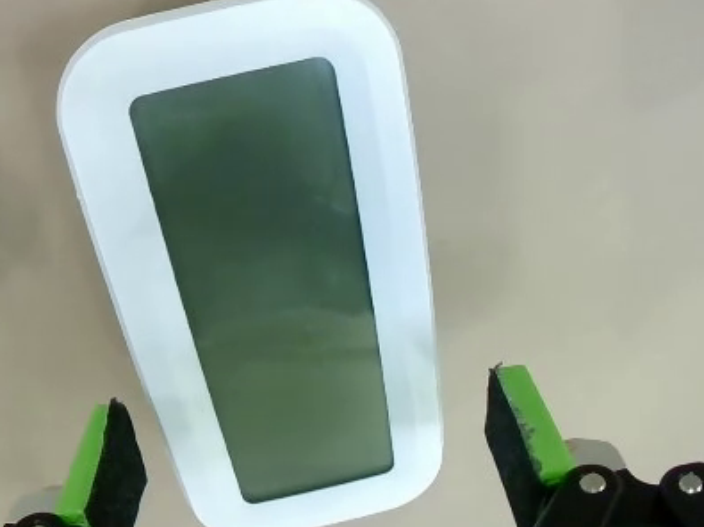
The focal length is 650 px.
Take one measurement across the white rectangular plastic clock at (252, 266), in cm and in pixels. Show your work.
Physical span ≈ 6.8 cm
Endpoints: (113, 298), (422, 228)
Apparent span = √((422 − 113)² + (298 − 228)²) = 317 px
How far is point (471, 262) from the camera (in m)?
0.194
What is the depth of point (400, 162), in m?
0.130
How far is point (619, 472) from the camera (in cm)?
9.3
